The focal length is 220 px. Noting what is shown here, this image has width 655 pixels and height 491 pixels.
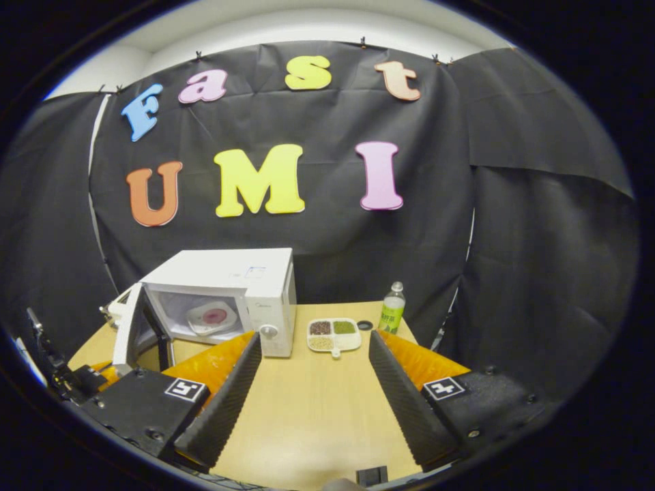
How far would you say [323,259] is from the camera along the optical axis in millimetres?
863

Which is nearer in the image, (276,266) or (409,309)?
(276,266)

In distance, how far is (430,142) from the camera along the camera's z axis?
0.732 metres

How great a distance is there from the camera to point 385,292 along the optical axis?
0.915 m

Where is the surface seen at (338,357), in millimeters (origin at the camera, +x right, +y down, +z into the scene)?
(35, 339, 513)

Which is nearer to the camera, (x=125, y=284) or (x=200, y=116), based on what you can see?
(x=200, y=116)

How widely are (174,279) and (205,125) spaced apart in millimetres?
698

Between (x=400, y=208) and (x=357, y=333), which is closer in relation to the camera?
(x=357, y=333)

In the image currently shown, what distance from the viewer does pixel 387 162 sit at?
0.763 m

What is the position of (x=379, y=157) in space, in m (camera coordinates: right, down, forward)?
(0.205, -0.378, 0.757)

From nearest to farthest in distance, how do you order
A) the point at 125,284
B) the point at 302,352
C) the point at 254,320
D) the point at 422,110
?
1. the point at 254,320
2. the point at 302,352
3. the point at 422,110
4. the point at 125,284

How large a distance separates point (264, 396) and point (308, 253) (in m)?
0.603

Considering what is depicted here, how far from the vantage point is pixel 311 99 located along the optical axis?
67.7cm

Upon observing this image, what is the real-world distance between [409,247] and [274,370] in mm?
711

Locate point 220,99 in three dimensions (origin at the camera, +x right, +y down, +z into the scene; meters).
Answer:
(-0.423, -0.697, 0.628)

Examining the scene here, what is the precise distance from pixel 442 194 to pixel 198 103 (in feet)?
3.657

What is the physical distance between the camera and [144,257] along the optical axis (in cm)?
78.5

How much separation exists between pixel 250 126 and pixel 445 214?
34.94 inches

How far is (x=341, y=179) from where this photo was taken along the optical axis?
0.787 meters

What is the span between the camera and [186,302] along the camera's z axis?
0.619 meters

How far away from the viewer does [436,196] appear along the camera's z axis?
2.621ft

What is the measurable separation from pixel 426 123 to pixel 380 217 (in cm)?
51.0

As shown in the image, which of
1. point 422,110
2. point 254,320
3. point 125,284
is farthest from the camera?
point 125,284
